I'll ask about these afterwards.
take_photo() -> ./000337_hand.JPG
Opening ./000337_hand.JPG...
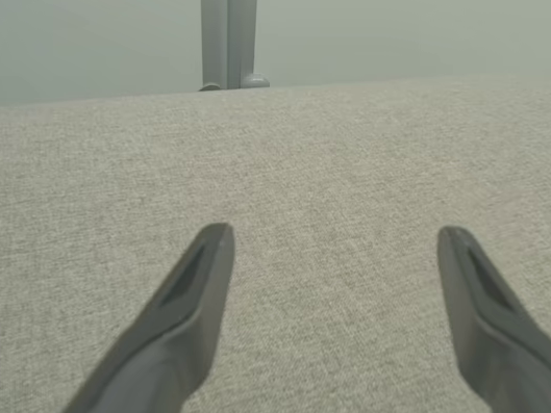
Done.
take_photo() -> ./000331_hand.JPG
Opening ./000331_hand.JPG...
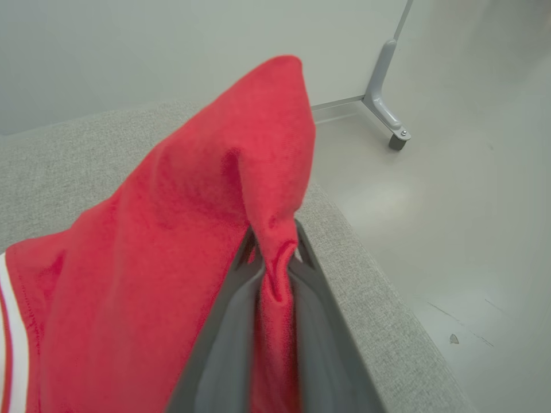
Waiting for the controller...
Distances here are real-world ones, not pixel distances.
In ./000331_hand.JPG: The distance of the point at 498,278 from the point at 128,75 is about 84.2 centimeters.
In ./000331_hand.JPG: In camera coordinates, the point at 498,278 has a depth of 56.3 centimeters.
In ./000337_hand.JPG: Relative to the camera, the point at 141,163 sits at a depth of 24.7 centimeters.
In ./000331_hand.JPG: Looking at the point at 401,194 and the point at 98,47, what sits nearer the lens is the point at 98,47.
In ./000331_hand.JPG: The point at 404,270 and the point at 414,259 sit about 4.2 centimeters from each other.
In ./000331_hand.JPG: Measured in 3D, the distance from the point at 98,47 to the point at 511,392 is 90.9 centimeters.
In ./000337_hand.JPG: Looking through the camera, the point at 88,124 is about 28.7 centimeters away.
